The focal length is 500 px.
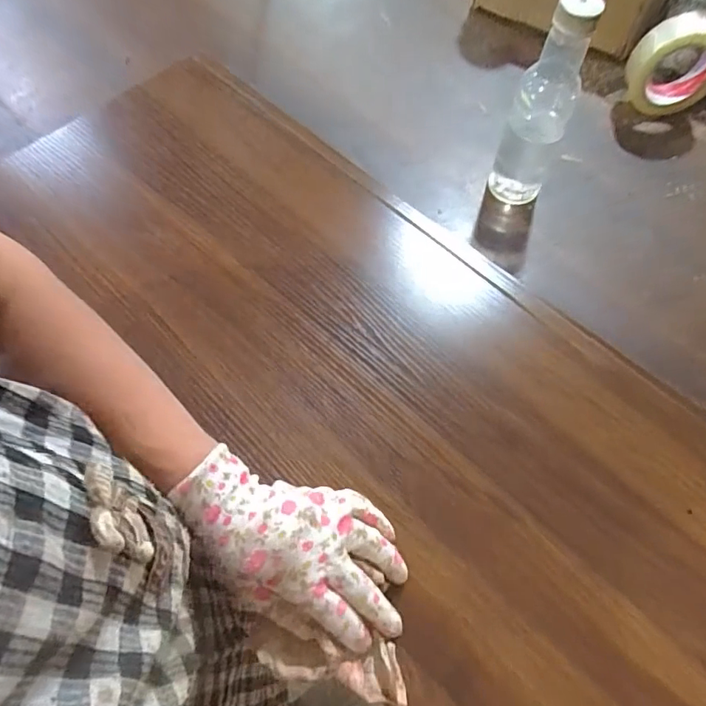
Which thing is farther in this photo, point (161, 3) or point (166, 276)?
point (161, 3)

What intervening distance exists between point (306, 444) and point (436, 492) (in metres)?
0.12

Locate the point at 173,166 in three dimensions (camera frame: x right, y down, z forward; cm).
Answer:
(-18.7, -19.3, 55.6)

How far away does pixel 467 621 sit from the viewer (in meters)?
0.35

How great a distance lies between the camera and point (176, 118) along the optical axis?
586 mm

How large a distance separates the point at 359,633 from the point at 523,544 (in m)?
0.15

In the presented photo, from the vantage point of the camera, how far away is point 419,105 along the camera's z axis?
2.827ft

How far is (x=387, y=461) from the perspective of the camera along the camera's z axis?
1.345 feet

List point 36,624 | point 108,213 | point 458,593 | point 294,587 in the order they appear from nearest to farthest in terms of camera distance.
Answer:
point 36,624 < point 294,587 < point 458,593 < point 108,213

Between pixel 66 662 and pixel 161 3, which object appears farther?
pixel 161 3

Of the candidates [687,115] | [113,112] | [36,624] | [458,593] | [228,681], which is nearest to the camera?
[36,624]

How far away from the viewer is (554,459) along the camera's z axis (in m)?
0.40

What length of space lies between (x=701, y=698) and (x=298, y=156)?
604 mm

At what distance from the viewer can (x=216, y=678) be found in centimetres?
40.3

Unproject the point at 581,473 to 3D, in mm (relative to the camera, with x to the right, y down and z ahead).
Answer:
(189, 100, 391)

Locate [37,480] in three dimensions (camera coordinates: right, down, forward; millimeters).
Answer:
(-127, 53, 205)

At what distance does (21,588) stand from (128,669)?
0.234ft

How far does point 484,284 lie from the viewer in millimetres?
481

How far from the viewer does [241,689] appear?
18.58 inches

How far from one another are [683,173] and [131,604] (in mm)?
729

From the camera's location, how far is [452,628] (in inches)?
13.84

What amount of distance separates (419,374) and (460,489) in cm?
10.8

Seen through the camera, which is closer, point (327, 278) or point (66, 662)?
point (66, 662)
